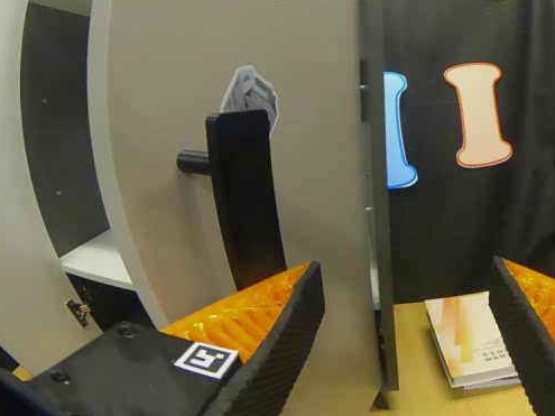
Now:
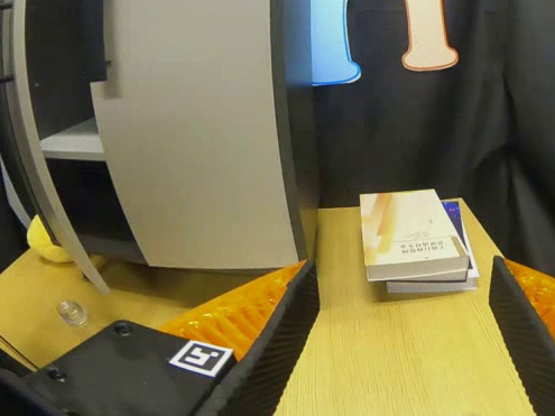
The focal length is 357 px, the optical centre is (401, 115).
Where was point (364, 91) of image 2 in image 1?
[417, 190]
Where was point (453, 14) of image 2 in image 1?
[505, 103]
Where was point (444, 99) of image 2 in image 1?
[496, 192]
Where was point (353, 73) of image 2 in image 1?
[411, 176]
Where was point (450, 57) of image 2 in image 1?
[504, 151]
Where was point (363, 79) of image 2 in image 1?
[419, 181]
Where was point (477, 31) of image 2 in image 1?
[526, 118]
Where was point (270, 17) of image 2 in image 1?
[366, 170]
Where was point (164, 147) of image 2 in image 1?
hidden
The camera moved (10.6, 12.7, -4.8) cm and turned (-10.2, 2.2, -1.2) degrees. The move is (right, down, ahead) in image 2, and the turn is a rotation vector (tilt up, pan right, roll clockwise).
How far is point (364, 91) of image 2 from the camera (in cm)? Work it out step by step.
In image 1: (417, 190)
Lens distortion: too large to triangulate
Depth by eye ≈ 93.0 cm
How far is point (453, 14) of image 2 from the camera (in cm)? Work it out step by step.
In image 1: (505, 103)
Lens distortion: too large to triangulate
Depth by eye ≈ 102.1 cm
